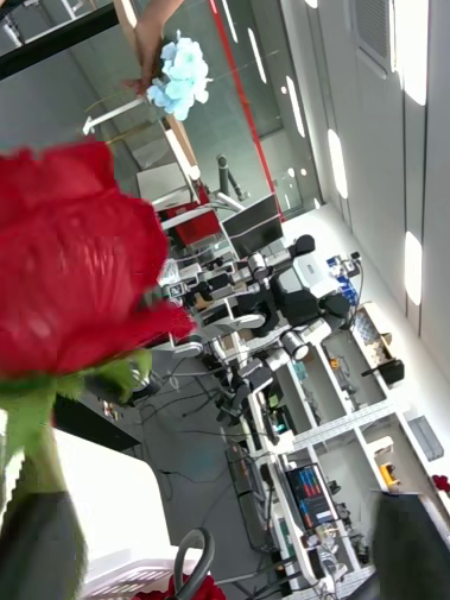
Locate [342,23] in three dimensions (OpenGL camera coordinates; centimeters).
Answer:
(119.8, 282.5, -456.2)

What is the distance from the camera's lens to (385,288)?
21.926 feet

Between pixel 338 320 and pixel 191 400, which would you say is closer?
pixel 338 320

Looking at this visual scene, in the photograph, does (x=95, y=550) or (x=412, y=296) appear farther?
(x=412, y=296)

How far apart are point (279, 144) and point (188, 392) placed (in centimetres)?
378.9

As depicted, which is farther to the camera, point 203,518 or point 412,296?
point 412,296

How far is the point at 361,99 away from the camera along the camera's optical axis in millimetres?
4914

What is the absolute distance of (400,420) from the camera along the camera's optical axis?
5.789 meters

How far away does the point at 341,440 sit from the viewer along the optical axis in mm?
5824

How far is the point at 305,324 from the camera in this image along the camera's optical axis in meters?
2.267

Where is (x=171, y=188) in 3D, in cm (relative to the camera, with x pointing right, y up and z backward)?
(-67.3, 141.4, -581.2)

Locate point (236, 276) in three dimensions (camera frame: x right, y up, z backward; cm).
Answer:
(6.7, 13.8, -265.5)

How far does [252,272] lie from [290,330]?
0.440m

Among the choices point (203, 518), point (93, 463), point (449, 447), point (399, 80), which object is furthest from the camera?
point (449, 447)

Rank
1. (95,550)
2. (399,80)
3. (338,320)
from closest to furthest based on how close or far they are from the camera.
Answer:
(95,550)
(338,320)
(399,80)

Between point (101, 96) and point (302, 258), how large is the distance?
172.38 inches

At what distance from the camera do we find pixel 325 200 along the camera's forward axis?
267.74 inches

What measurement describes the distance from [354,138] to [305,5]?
163.2cm

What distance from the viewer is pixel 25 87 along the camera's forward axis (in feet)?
11.573

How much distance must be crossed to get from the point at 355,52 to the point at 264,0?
1860mm

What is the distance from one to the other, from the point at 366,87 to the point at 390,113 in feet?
1.553

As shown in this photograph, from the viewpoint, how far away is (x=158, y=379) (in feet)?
8.957

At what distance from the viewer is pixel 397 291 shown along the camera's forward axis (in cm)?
646.5
